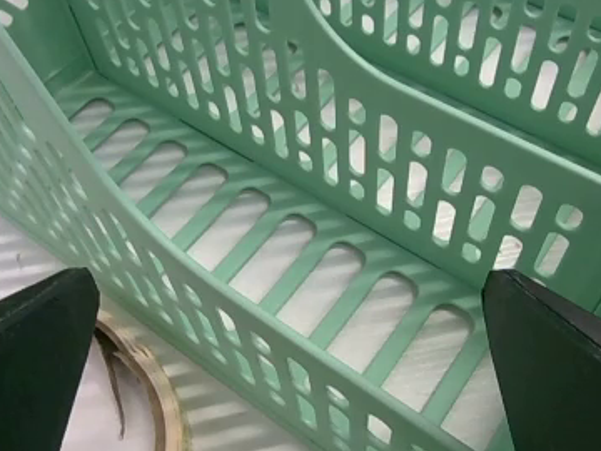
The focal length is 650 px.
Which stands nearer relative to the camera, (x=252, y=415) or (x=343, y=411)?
(x=343, y=411)

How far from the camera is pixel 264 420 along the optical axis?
8.82 inches

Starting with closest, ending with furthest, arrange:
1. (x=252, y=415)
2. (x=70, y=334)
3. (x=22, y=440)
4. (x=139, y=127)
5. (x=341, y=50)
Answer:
1. (x=22, y=440)
2. (x=70, y=334)
3. (x=341, y=50)
4. (x=252, y=415)
5. (x=139, y=127)

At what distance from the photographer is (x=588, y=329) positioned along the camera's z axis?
10.3 cm

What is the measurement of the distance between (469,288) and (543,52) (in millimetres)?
93

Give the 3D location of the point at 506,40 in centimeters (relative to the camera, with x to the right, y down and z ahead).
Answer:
(8.0, -7.2, 25.0)

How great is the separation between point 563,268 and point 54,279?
14.6 centimetres

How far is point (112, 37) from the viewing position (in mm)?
281

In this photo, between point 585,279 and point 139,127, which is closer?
point 585,279

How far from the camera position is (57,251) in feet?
0.836

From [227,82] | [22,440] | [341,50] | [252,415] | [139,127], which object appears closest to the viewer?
[22,440]

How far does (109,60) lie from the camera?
0.984ft

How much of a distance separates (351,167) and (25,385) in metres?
0.147

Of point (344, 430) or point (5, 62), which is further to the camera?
point (344, 430)

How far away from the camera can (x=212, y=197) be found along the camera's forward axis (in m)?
0.275

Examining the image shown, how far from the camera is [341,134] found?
0.733 feet

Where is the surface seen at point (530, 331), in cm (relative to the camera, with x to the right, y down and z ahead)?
(4.3, 2.0, 12.1)

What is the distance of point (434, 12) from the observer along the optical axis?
26.2cm

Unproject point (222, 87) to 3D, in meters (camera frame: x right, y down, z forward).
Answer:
(-0.030, -0.053, 0.252)

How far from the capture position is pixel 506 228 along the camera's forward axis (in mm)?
204

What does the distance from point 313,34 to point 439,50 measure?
0.118 metres

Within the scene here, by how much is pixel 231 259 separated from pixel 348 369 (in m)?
0.119
